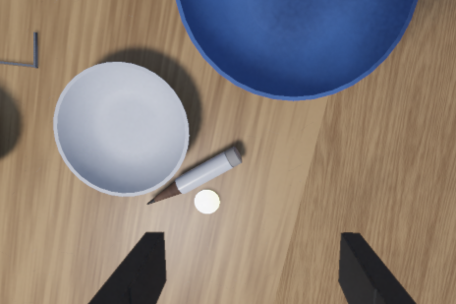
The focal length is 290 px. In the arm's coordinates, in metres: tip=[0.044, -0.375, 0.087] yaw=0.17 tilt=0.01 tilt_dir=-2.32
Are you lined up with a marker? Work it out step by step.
Marker: at (200, 174)
Where the gripper would land: (253, 151)
Gap right in the image ≈ -0.046 m
Gap up in the image ≈ -0.018 m
Image right, in the arm's axes = (cos(yaw), sin(yaw)) = (cos(0.17), sin(0.17)) = (0.986, 0.169)
Image up, in the arm's axes = (-sin(yaw), cos(yaw)) = (-0.169, 0.986)
Move = gap right × image right + gap up × image up = -0.046 × (0.986, 0.169) + (-0.018) × (-0.169, 0.986) = (-0.042, -0.026) m
Target = tip + move = (0.044, -0.375) + (-0.042, -0.026) = (0.002, -0.401) m
Length of the move = √((-0.042)² + (-0.026)²) = 0.049 m
Lined up (within 0.02 m)? 0.049 ≥ 0.02, so no
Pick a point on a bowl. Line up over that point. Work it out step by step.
Bowl: at (121, 129)
Where the gripper would land: (253, 151)
Gap right in the image ≈ -0.118 m
Gap up in the image ≈ 0.020 m
Image right, in the arm's axes = (cos(yaw), sin(yaw)) = (cos(0.17), sin(0.17)) = (0.986, 0.169)
Image up, in the arm's axes = (-sin(yaw), cos(yaw)) = (-0.169, 0.986)
Move = gap right × image right + gap up × image up = -0.118 × (0.986, 0.169) + 0.020 × (-0.169, 0.986) = (-0.120, 0.000) m
Target = tip + move = (0.044, -0.375) + (-0.120, 0.000) = (-0.076, -0.375) m
Length of the move = √((-0.120)² + 0.000²) = 0.120 m
Already lined up (within 0.02 m)? 0.120 ≥ 0.02, so no
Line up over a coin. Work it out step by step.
Coin: at (206, 201)
Where the gripper would land: (253, 151)
Gap right in the image ≈ -0.044 m
Gap up in the image ≈ -0.047 m
Image right, in the arm's axes = (cos(yaw), sin(yaw)) = (cos(0.17), sin(0.17)) = (0.986, 0.169)
Image up, in the arm's axes = (-sin(yaw), cos(yaw)) = (-0.169, 0.986)
Move = gap right × image right + gap up × image up = -0.044 × (0.986, 0.169) + (-0.047) × (-0.169, 0.986) = (-0.035, -0.054) m
Target = tip + move = (0.044, -0.375) + (-0.035, -0.054) = (0.009, -0.429) m
Length of the move = √((-0.035)² + (-0.054)²) = 0.064 m
Already lined up (within 0.02 m)? 0.064 ≥ 0.02, so no
